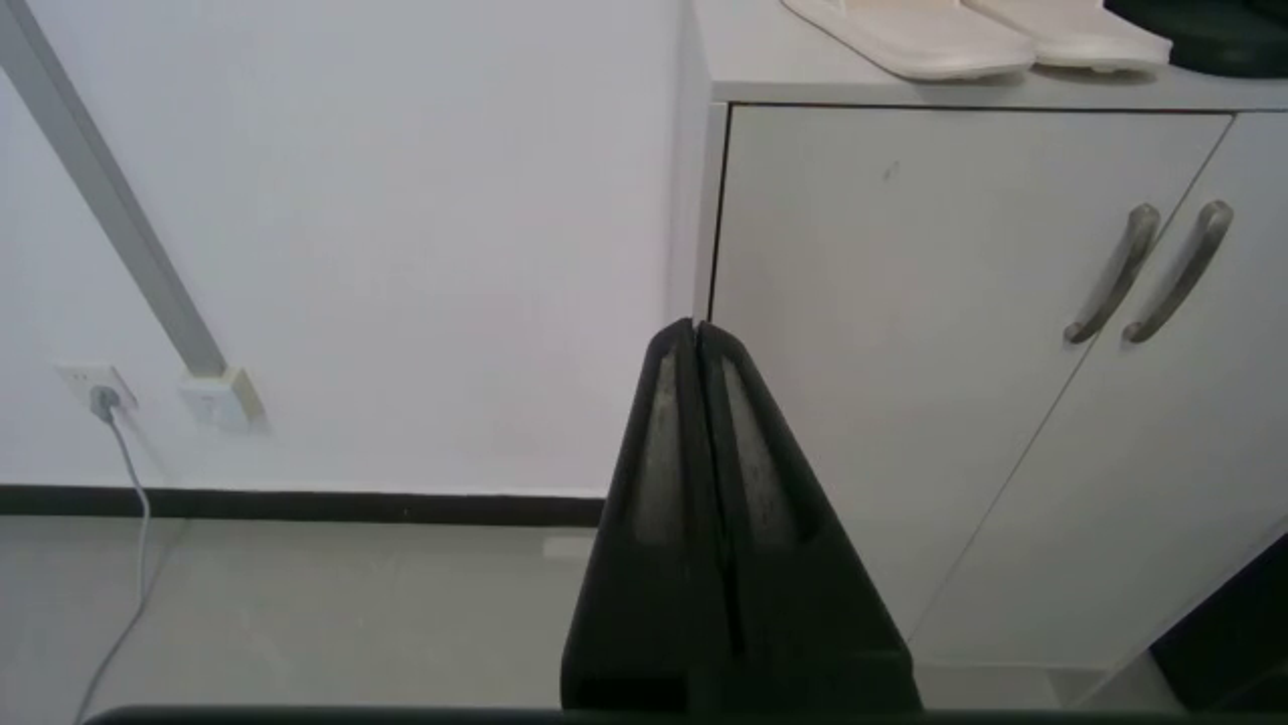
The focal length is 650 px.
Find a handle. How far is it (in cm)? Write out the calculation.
Position in the image: (1218, 214)
Edges: (1137, 342), (1227, 203)
Apparent span = sqrt((1227 - 1137)^2 + (342 - 203)^2) = 166 px
True span: about 9.2 cm
Distance = focal length * true span / apparent span = 650 * 9.2 / 166 = 36.0 cm
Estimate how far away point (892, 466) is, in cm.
49.8
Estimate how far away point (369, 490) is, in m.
0.956
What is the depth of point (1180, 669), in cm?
85.7
